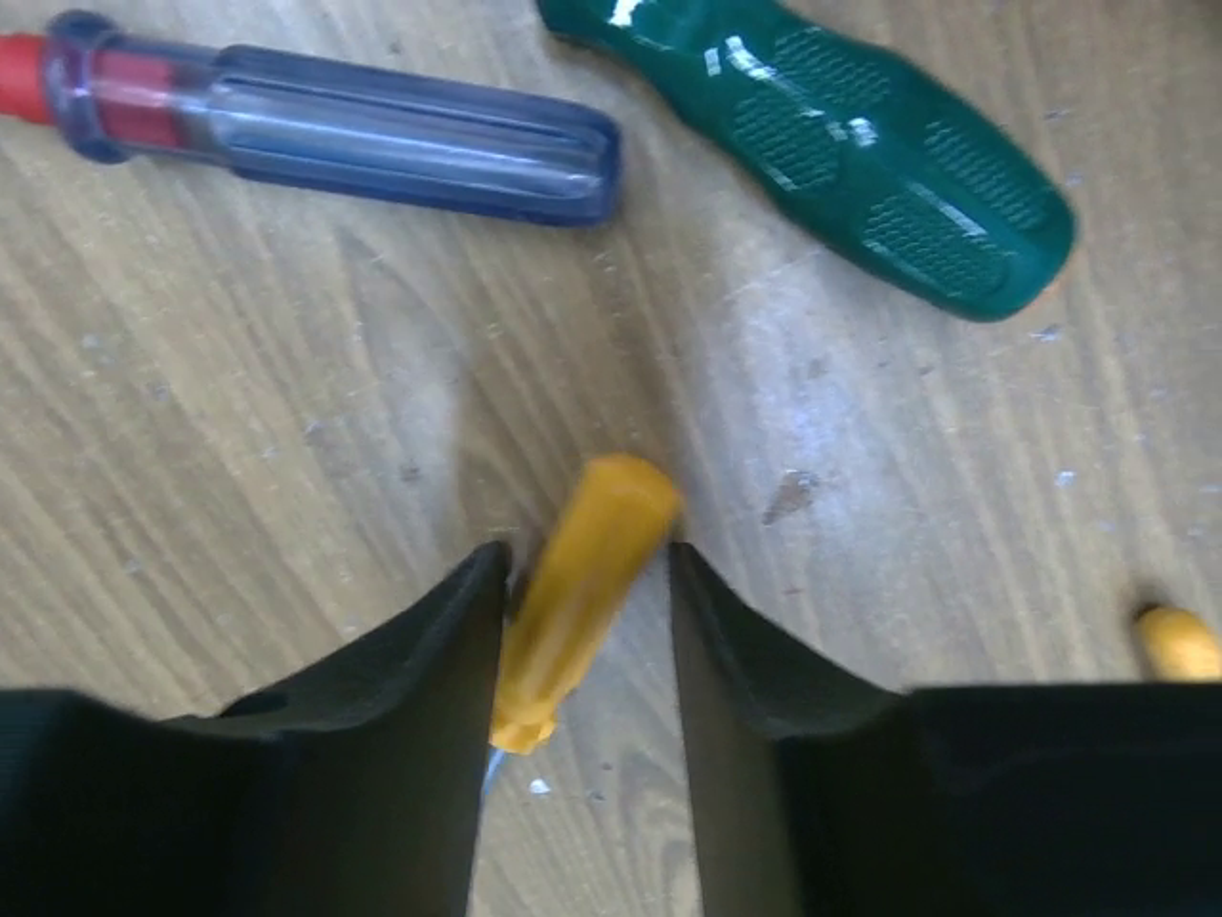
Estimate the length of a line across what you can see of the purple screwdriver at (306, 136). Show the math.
True size ≈ 1.8 cm
Edges: (297, 186), (320, 60)
Size in pixels = √((320 - 297)² + (186 - 60)²) = 128 px
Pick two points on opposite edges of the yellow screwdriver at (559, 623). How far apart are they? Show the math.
True size ≈ 1.6 cm
Edges: (523, 605), (598, 644)
Size in pixels = √((598 - 523)² + (644 - 605)²) = 85 px
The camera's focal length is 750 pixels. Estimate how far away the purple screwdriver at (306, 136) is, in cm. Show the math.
Distance from the camera = focal length × true size / size in pixels = 750 × 1.8 / 128 = 10.5 cm
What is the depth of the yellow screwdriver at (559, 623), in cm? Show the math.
Distance from the camera = focal length × true size / size in pixels = 750 × 1.6 / 85 = 14.1 cm
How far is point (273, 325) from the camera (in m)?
0.14
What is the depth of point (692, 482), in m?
0.15
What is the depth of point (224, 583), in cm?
15.5
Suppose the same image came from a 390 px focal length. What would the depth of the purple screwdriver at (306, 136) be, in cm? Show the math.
Distance from the camera = focal length × true size / size in pixels = 390 × 1.8 / 128 = 5.5 cm
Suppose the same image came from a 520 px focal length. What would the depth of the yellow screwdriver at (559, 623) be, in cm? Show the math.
Distance from the camera = focal length × true size / size in pixels = 520 × 1.6 / 85 = 9.8 cm
